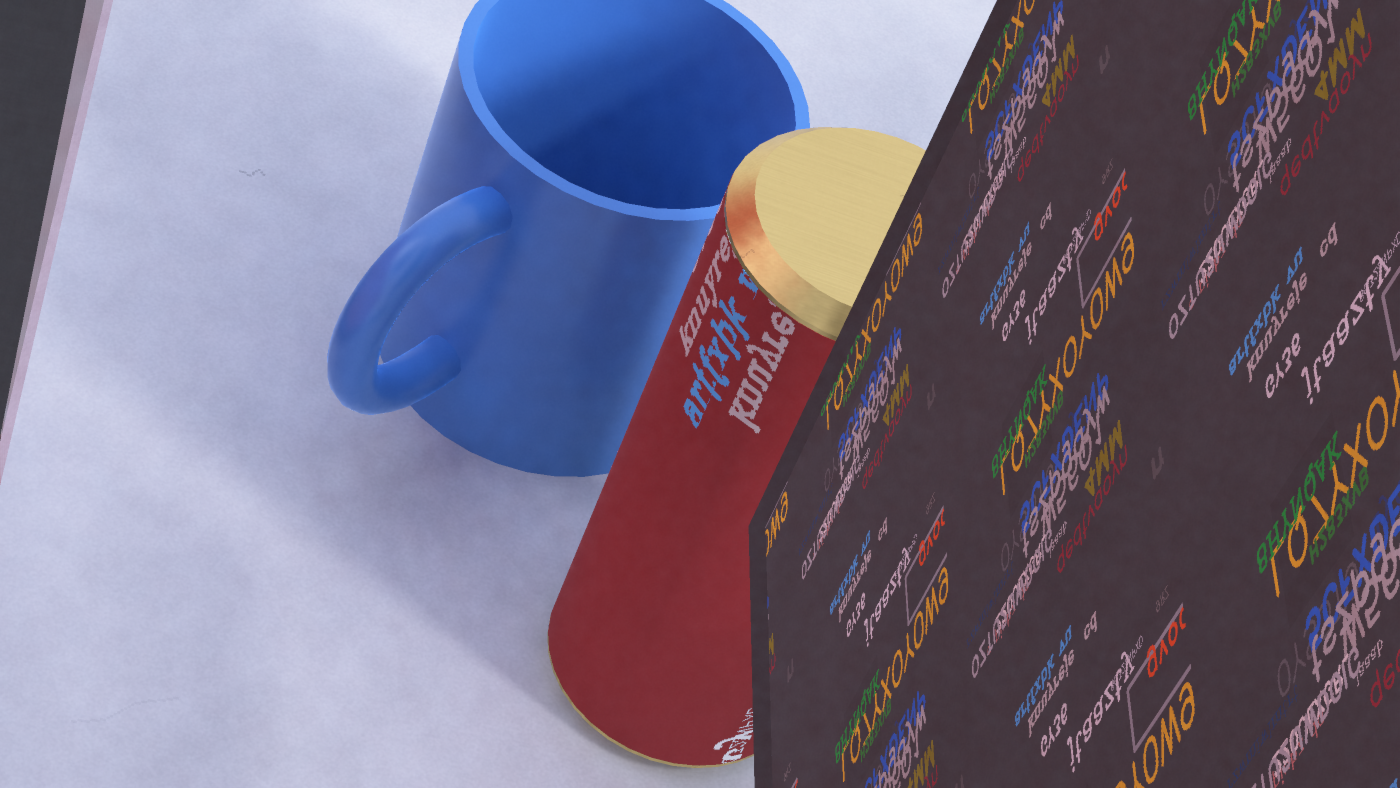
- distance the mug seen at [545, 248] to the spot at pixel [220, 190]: 10.6 centimeters.
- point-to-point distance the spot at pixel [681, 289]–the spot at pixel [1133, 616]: 28.6 centimeters.
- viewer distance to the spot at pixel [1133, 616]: 37.4 centimeters.
